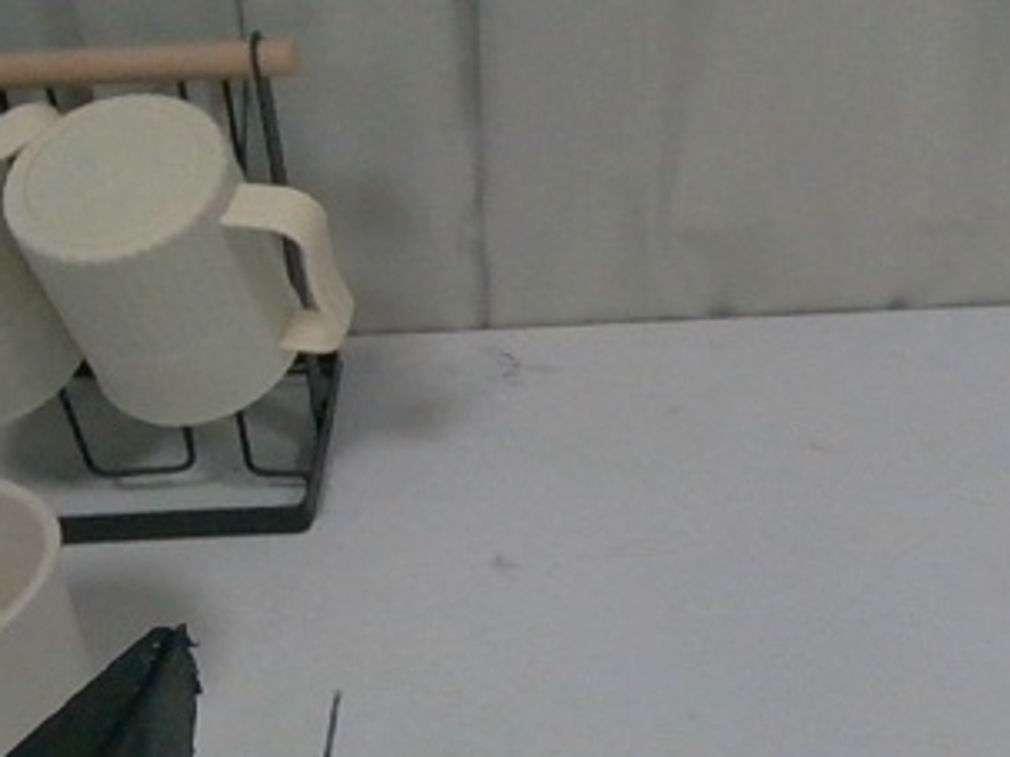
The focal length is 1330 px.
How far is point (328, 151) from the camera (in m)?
0.586
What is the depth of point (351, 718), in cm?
44.1
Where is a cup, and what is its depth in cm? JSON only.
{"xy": [135, 218], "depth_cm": 42.4}
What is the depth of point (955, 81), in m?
0.581
